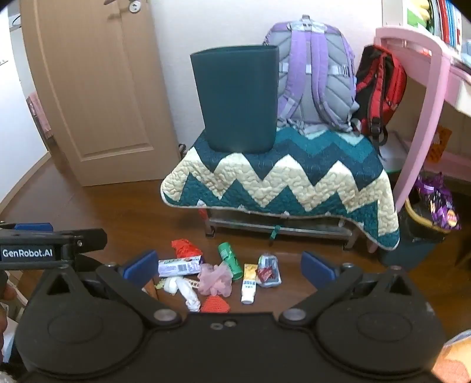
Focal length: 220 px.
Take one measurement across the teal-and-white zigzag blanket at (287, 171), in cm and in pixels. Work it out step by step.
Actual size ~ 28.4 cm
Edge pixels: (279, 216), (296, 131)
Apparent size = sqrt((296 - 279)**2 + (216 - 131)**2) = 87 px
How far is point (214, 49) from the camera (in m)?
0.57
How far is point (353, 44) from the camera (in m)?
0.63
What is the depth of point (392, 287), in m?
0.07
